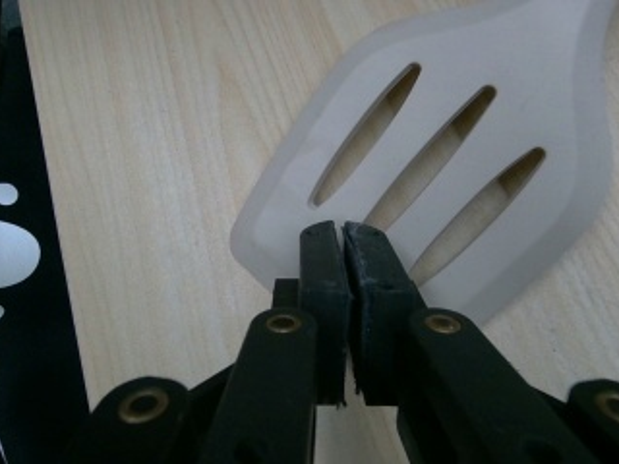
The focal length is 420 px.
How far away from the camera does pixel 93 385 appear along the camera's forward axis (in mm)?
120

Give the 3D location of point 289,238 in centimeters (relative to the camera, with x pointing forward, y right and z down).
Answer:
(11.5, -0.6, 0.2)

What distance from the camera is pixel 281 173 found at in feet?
0.41

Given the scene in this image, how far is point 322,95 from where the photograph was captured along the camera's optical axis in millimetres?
130

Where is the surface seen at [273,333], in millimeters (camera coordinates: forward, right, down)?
(66, -6, 16)

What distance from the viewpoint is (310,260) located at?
85 mm

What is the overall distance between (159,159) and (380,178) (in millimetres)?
70

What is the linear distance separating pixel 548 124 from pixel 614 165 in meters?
0.02

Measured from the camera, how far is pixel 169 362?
118 millimetres

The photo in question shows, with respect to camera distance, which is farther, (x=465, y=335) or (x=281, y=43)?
(x=281, y=43)

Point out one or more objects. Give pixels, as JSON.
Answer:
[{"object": "pale blade", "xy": [492, 116]}]

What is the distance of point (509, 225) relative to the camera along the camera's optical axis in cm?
11.5

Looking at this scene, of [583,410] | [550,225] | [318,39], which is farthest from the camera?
[318,39]

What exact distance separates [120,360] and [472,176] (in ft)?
0.37

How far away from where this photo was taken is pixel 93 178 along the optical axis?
0.14 meters

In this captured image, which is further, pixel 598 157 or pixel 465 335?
pixel 598 157

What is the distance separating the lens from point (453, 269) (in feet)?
0.37

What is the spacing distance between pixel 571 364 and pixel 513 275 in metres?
0.03
